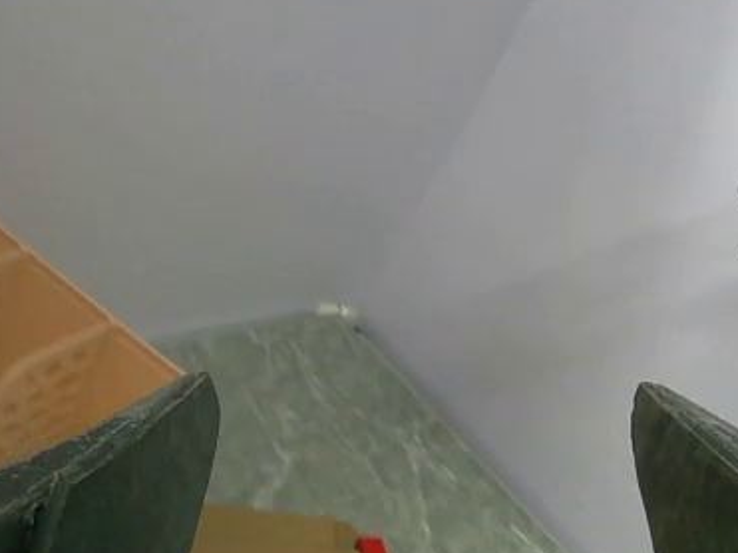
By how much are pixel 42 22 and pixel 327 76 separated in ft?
0.982

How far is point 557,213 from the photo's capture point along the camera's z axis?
0.951 metres

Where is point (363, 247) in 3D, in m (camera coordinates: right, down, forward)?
(-0.006, -0.039, 1.088)

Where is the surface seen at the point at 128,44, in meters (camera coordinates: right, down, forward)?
(-0.198, -0.192, 0.665)

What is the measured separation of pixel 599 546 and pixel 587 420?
0.163 metres

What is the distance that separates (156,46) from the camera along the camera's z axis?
26.86 inches

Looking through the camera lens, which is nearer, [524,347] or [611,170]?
[611,170]

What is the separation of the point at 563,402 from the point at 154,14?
2.122 ft

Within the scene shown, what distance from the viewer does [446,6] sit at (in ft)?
2.837

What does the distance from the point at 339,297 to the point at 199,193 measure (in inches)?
13.84

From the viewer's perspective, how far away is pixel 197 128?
0.771m

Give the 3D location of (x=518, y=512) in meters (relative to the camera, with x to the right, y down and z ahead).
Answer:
(0.189, 0.298, 0.964)

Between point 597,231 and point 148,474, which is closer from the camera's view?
point 148,474

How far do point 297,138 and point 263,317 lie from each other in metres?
0.287

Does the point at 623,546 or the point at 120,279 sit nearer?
the point at 120,279

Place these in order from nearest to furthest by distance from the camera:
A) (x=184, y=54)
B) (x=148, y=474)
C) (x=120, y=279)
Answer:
(x=148, y=474), (x=184, y=54), (x=120, y=279)

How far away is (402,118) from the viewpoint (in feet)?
3.115

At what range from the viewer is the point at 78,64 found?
2.133ft

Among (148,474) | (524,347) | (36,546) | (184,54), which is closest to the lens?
(36,546)

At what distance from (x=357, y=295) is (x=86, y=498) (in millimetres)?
1059

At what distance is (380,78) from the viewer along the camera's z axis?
0.877 meters

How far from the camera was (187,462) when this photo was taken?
13.8 cm

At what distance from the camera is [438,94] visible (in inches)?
37.66
